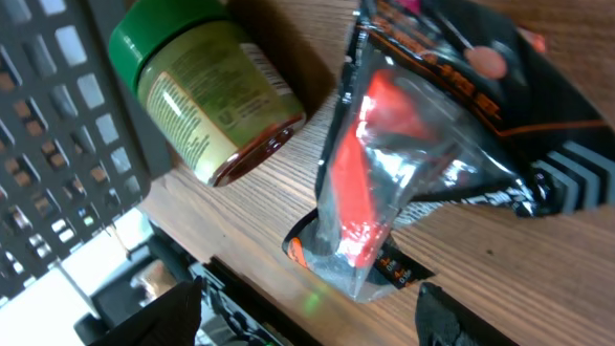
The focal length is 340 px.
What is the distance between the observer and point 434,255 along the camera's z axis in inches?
7.15

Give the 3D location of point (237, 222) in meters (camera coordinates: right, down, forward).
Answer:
(-0.071, 0.050, 0.342)

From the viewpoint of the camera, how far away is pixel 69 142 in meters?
0.266

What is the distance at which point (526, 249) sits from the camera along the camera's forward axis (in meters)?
0.144

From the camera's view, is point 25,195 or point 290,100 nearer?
point 290,100

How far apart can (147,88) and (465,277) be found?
182mm

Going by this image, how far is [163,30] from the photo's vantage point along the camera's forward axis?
0.488ft

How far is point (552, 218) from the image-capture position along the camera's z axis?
0.130 meters

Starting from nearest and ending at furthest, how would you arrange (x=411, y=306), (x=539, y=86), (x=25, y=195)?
(x=539, y=86) < (x=411, y=306) < (x=25, y=195)

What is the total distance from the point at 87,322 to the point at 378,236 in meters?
2.890

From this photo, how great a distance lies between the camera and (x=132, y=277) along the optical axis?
248.6cm

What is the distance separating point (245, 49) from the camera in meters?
0.158

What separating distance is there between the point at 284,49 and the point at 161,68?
0.207 feet

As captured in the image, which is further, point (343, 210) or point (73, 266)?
point (73, 266)

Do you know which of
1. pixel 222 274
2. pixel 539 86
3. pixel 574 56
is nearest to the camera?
pixel 539 86

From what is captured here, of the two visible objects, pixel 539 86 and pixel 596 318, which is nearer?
pixel 539 86

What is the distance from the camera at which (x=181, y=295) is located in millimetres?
83

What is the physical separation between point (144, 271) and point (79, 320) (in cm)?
51.7

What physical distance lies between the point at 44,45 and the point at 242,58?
0.167m

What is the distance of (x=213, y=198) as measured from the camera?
0.350 metres

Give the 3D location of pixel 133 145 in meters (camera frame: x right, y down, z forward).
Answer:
(-0.164, -0.026, 0.318)

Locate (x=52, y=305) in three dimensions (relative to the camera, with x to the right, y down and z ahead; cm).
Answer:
(-179.6, 93.5, 236.6)

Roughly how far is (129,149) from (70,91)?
0.076m
